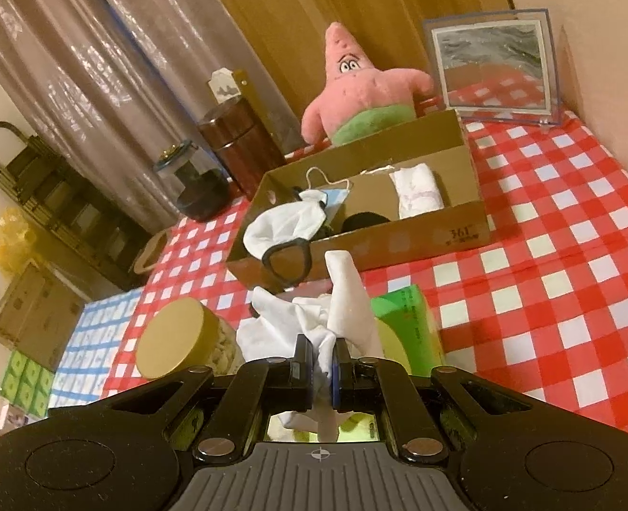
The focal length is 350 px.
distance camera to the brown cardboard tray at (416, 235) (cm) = 37
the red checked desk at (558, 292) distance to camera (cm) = 28
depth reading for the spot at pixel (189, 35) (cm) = 132
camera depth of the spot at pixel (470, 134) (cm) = 50
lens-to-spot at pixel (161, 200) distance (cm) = 207
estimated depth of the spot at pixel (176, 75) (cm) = 147
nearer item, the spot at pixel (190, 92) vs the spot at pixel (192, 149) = spot at pixel (192, 149)
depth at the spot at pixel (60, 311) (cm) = 144
